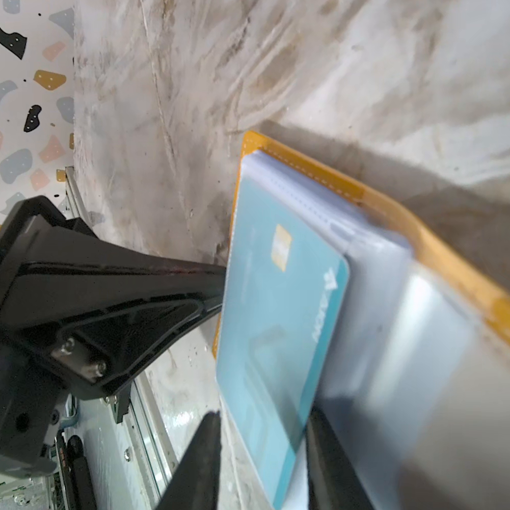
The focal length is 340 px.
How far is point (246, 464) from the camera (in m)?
0.155
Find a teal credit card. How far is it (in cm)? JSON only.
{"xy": [288, 271], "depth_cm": 9.5}
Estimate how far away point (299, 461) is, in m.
0.095
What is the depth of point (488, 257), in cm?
7.0
